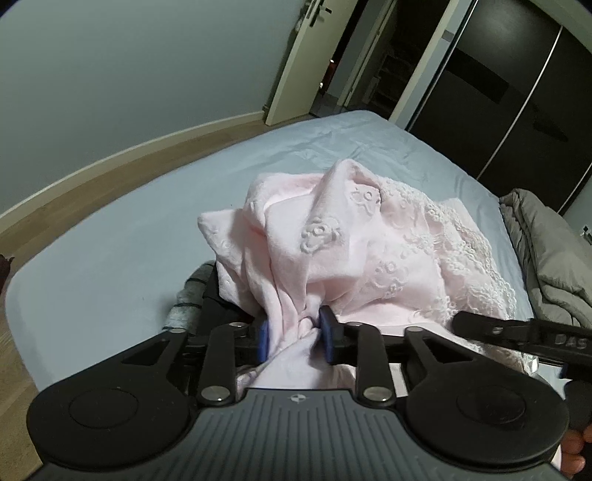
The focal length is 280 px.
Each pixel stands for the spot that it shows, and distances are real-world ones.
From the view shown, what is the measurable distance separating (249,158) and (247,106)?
1.46 m

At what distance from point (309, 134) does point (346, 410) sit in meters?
0.83

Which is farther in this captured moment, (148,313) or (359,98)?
(359,98)

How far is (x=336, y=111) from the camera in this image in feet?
10.01

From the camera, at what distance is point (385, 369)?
72mm

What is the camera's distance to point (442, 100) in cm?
192.8

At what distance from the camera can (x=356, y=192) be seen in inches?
6.55

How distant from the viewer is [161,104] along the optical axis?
1117 mm

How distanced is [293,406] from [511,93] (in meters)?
2.71

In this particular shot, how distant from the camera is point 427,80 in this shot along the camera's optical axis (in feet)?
6.08

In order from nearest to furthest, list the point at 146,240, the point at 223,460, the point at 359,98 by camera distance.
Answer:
1. the point at 223,460
2. the point at 146,240
3. the point at 359,98

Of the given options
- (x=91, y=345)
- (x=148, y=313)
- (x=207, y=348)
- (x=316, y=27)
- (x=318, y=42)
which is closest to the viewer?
(x=207, y=348)

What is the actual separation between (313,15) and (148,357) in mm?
2068

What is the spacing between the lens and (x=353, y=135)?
94.3 cm

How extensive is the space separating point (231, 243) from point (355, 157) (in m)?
0.72

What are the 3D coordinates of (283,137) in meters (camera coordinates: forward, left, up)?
(0.706, 0.039, 0.301)

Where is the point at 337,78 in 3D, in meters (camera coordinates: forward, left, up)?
(3.163, -0.523, 2.271)

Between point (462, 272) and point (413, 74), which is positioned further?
point (413, 74)

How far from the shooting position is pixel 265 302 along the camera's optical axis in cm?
13.0

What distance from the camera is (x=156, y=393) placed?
0.181 ft

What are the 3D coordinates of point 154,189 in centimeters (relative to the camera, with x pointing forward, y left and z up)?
(40.9, 23.8, 9.8)

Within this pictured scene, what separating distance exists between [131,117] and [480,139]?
101.06 inches

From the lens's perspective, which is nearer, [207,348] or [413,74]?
[207,348]
